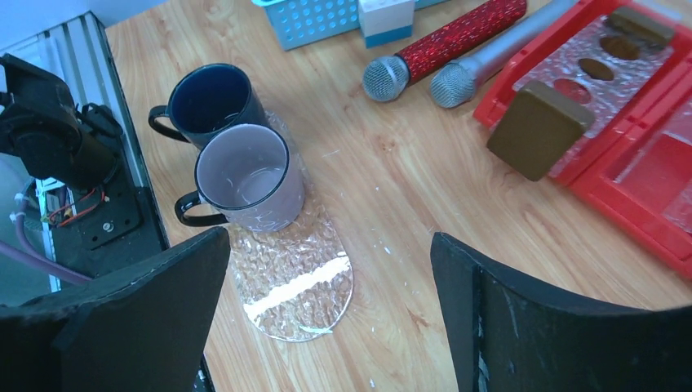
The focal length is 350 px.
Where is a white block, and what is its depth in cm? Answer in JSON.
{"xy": [385, 15], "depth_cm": 42.8}
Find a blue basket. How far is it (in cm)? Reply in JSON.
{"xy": [306, 20], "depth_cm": 44.5}
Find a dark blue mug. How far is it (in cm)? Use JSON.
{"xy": [215, 104], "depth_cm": 40.4}
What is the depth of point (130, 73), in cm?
50.6
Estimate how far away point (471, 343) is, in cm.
10.0
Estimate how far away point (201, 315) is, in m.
0.120
